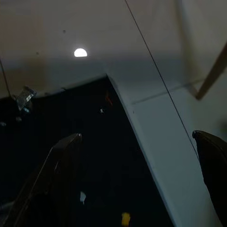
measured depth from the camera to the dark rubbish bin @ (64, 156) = 8.5 cm
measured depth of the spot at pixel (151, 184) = 64.8 cm
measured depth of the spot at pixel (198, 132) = 10.5 cm
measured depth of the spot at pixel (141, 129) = 69.4 cm
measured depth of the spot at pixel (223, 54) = 52.0 cm
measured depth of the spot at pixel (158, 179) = 66.0 cm
